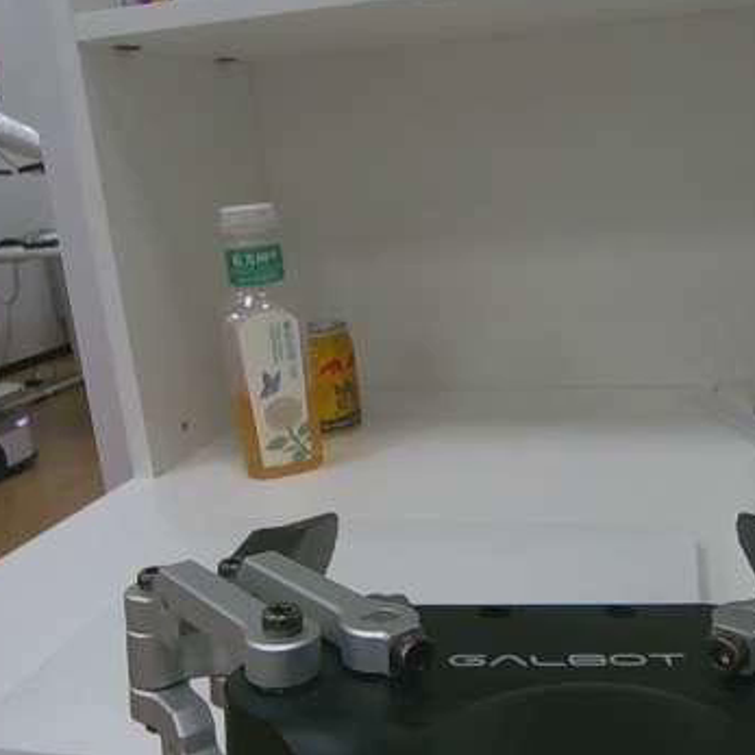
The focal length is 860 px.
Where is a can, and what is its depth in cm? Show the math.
Position in the image: (329, 338)
Opposite edges: (329, 320), (339, 428)
Size in the image = √((339 − 329)² + (428 − 320)²) = 108 px
True size ≈ 9.2 cm
Distance = focal length × true size ÷ size in the image = 860 × 9.2 ÷ 108 = 73.3 cm
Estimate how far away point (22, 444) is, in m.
2.90
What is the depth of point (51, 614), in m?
0.47
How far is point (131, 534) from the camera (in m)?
0.57
